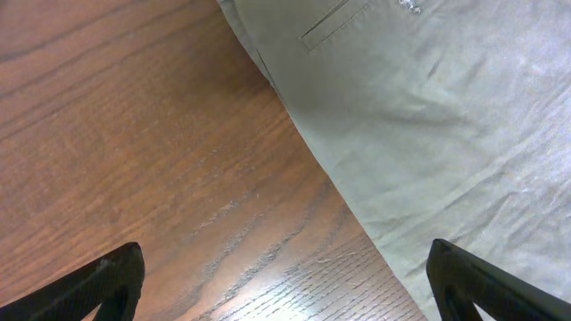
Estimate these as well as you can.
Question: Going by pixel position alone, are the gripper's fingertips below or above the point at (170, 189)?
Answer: Below

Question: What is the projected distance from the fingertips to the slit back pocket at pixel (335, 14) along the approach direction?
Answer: Approximately 0.139 metres

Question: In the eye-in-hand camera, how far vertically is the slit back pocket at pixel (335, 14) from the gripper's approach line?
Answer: 0.079 metres up

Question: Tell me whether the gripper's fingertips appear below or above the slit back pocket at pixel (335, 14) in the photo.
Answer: Below

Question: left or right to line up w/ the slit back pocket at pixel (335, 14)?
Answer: Right

